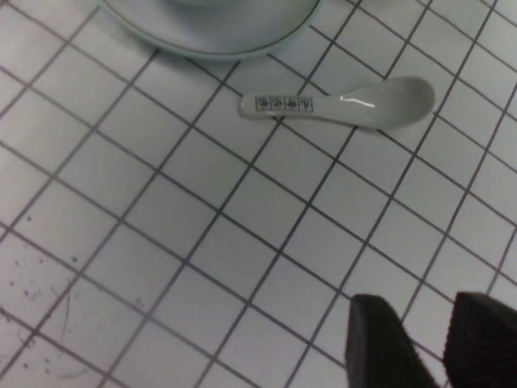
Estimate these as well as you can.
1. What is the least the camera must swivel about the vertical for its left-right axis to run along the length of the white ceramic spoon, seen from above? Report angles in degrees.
Approx. 2°
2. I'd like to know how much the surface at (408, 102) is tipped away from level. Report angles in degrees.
Approx. 29°
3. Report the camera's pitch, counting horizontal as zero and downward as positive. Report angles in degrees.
Approx. 69°
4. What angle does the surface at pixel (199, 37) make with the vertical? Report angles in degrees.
Approx. 74°
